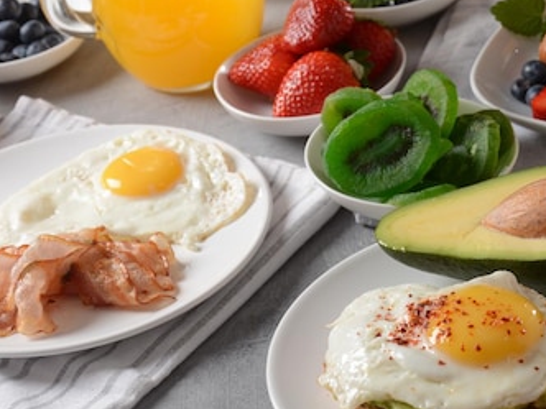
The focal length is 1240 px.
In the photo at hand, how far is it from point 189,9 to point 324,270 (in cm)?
63

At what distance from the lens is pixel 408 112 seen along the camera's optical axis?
1.72m

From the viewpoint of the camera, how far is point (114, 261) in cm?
169

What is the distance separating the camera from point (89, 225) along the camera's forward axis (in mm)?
1862

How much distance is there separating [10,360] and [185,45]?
0.74m

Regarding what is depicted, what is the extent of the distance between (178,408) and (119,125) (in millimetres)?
685

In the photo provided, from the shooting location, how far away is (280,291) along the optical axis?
5.67 ft

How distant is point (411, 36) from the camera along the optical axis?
233 cm

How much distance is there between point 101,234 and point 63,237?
57 mm

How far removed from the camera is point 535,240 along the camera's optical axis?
143cm

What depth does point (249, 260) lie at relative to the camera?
1.72 m

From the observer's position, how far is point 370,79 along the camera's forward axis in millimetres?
2160

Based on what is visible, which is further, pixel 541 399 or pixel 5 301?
pixel 5 301

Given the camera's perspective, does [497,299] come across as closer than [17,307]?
Yes

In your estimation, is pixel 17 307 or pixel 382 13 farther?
pixel 382 13

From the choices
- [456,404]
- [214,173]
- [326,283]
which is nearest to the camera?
[456,404]

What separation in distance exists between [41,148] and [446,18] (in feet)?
2.59

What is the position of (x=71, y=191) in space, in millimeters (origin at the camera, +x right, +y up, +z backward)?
(-313, 21, -1959)

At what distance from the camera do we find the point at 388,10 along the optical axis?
224cm

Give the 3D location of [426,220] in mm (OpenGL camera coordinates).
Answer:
(190, -20, -1528)

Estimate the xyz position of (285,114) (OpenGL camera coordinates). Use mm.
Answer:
(20, 148, -2033)

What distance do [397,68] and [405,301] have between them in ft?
2.77

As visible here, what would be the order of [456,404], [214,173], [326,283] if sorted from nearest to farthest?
[456,404]
[326,283]
[214,173]
